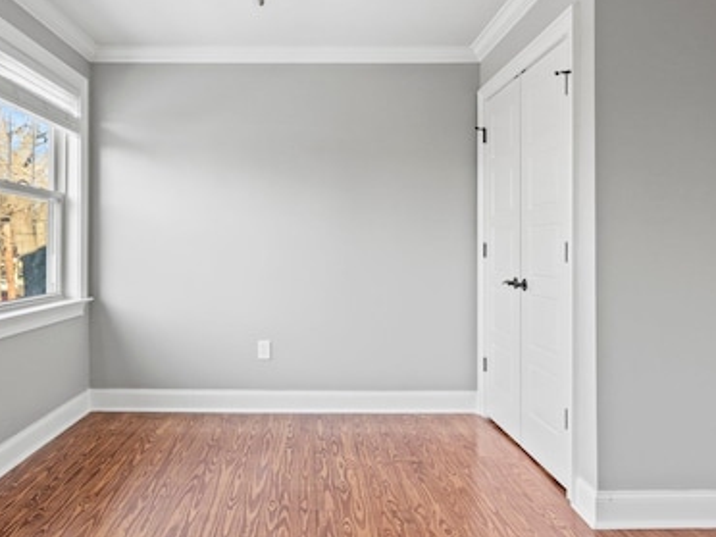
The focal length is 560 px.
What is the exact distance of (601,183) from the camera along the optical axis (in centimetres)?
238

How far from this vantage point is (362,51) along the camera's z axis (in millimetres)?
3746

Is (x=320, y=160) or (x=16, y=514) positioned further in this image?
(x=320, y=160)

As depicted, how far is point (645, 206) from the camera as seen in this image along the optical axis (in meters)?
2.39

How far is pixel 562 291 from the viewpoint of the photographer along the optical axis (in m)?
2.70

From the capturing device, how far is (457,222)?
390 centimetres

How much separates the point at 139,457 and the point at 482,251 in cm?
246

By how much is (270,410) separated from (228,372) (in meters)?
0.39

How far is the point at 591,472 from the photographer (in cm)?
244

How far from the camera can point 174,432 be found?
11.0 feet

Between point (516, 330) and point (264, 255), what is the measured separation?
66.5 inches

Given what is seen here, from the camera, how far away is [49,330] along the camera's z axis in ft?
10.4

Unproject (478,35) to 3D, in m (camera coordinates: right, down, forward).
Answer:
(0.76, -1.51, 3.60)

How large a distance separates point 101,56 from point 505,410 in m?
3.52

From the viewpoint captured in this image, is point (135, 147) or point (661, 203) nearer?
point (661, 203)

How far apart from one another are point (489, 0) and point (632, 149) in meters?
1.29

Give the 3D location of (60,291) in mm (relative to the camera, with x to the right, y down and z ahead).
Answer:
(-1964, 152, 3506)

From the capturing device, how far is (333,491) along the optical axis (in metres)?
2.62

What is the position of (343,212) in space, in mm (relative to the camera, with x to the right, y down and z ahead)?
(-112, -389, 3828)

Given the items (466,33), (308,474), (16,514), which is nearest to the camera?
(16,514)

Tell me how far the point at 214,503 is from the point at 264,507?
228mm

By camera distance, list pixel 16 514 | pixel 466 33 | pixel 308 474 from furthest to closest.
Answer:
pixel 466 33
pixel 308 474
pixel 16 514

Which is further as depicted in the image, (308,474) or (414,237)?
(414,237)
